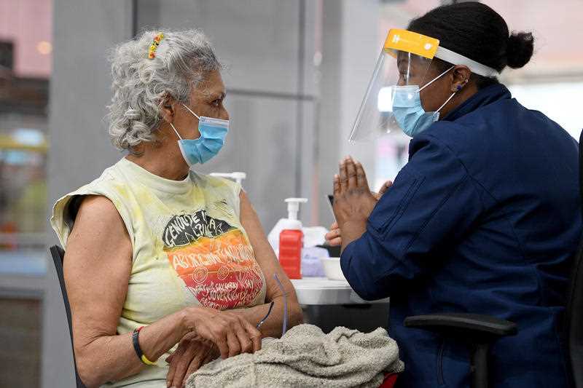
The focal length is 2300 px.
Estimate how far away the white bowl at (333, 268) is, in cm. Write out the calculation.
Edges: (323, 258), (345, 279)
Real span ≈ 6.4 cm
Span in the image = √((345 - 323)² + (279 - 258)²) = 30 px
Depth = focal length · real span / span in the image = 2300 · 6.4 / 30 = 490.7 cm
